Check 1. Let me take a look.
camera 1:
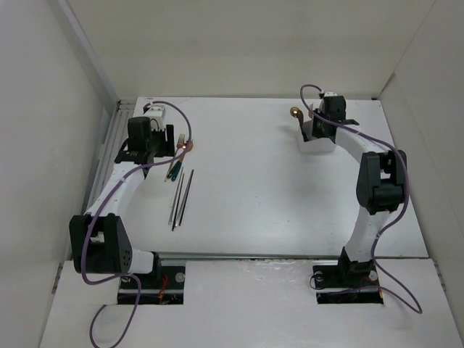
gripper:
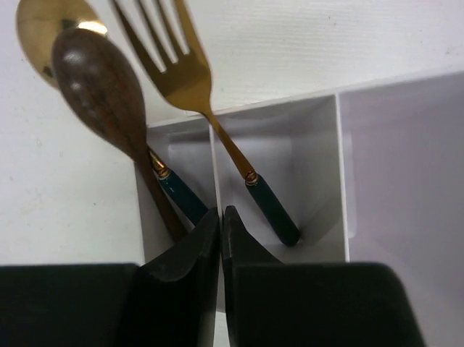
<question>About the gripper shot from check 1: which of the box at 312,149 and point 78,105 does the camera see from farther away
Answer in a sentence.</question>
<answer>The box at 312,149 is the farther one.</answer>
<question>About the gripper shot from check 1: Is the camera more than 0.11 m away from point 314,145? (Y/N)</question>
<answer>Y.</answer>
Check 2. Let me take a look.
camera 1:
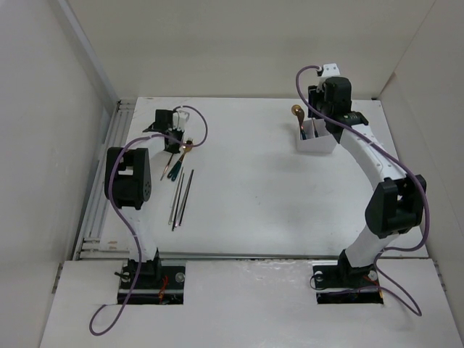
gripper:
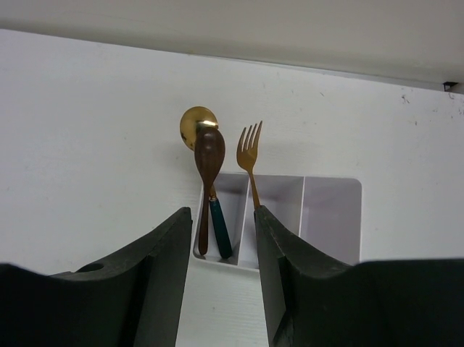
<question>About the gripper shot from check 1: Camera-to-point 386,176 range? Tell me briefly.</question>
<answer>Looks like 0.216 m.</answer>
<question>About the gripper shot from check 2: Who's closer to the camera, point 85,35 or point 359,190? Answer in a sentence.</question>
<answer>I'd say point 359,190.</answer>
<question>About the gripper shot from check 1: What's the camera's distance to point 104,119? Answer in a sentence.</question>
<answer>Its depth is about 0.121 m.</answer>
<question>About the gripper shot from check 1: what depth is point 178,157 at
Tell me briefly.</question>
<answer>About 0.221 m.</answer>
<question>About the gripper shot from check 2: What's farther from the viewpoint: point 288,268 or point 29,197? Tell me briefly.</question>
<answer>point 29,197</answer>
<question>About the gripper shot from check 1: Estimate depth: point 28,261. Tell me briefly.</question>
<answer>Depth: 0.236 m.</answer>
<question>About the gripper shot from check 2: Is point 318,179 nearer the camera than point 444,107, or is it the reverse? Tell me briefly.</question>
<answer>Point 318,179, it seems.</answer>
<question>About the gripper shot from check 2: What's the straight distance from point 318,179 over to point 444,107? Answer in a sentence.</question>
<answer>It's about 0.316 m.</answer>
